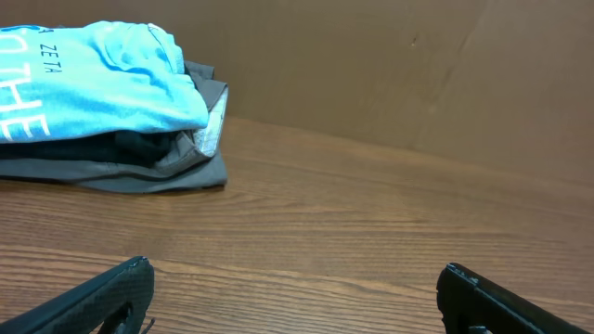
Question: Of the surface at 372,284 and the surface at 530,163, which is a longer way from the camera?
Answer: surface at 530,163

Question: How much more depth does the surface at 353,199 have than the surface at 272,209? Answer in millimetres. Leave out the unit.
Answer: 67

Question: Please estimate how far the surface at 353,199 lies from the surface at 530,163. Answer in millimetres. Leave out the unit.
Answer: 552

Question: distance from the surface at 302,240 to the surface at 18,58? Answer in millimetres. Leave out the unit.
Answer: 335

Question: How far is the surface at 18,58 from where the picture was taken? Answer in millimetres. Leave out the unit.
Answer: 283

Question: Roughly how far is the surface at 372,284 from the surface at 272,209 in the actual scene? Answer in millimetres. Leave out the unit.
Answer: 147

Question: What is the depth value of the surface at 302,240? Answer in millimetres. Leave out the unit.
Answer: 348

